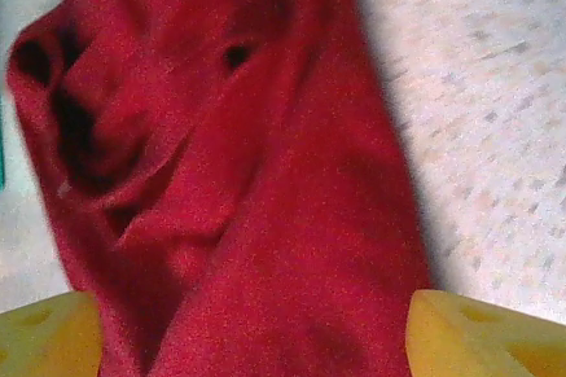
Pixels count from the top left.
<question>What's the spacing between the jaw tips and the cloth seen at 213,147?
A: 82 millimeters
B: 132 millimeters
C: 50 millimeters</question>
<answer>A</answer>
